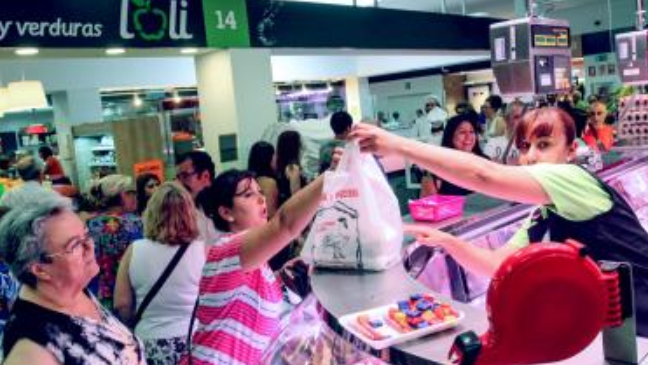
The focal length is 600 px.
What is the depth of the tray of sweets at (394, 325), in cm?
135.4
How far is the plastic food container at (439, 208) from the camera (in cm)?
300.2
